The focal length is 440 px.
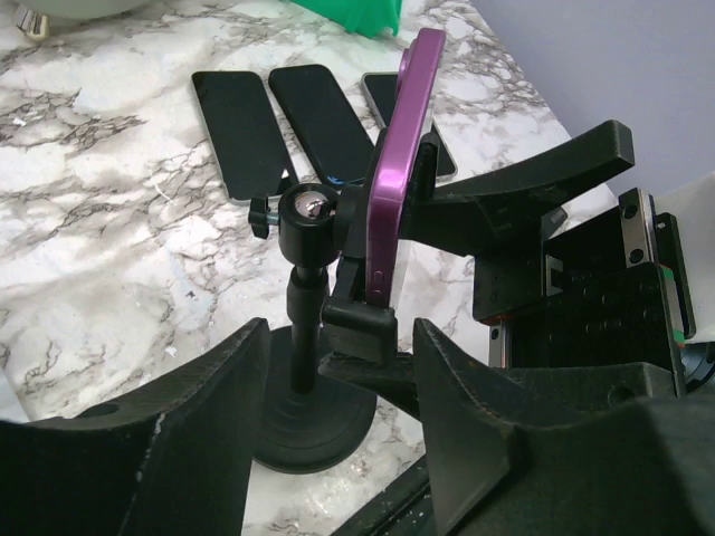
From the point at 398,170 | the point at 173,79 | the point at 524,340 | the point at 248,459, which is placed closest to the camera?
the point at 398,170

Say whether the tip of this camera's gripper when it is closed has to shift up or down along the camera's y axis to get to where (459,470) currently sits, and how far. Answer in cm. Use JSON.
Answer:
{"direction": "down", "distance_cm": 1.9}

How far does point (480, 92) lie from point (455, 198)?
1.572 ft

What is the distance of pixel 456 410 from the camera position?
84 millimetres

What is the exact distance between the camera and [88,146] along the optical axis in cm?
36.0

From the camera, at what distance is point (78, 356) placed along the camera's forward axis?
0.300 meters

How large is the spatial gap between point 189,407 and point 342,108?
442 mm

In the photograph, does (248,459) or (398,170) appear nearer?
(398,170)

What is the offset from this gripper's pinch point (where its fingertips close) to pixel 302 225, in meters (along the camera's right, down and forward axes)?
(-0.017, -0.039, 0.031)

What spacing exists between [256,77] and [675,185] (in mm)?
571

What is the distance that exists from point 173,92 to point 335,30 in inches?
9.10

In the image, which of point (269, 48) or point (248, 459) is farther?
point (269, 48)

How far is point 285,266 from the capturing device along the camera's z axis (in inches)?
15.28

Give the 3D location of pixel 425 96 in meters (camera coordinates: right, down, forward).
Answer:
(0.016, -0.045, 0.111)

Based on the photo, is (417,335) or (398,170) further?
(417,335)

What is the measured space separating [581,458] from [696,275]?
0.477 ft

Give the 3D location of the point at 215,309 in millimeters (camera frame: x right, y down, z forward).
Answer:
(-117, 29, 349)

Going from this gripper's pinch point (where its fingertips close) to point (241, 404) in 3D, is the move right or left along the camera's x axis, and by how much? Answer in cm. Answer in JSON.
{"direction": "left", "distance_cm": 2.5}

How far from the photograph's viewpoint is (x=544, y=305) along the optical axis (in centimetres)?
19.2

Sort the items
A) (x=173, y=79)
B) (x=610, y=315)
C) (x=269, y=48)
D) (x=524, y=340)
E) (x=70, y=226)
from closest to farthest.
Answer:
1. (x=610, y=315)
2. (x=524, y=340)
3. (x=70, y=226)
4. (x=173, y=79)
5. (x=269, y=48)

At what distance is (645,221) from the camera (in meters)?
0.165

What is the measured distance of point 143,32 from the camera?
42.5cm

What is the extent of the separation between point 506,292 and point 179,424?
174 millimetres

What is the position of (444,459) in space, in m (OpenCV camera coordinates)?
(0.019, 0.042, 0.098)

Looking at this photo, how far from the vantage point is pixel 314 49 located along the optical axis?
0.509 m

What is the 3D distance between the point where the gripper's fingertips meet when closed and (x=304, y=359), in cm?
13.7

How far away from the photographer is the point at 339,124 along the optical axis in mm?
462
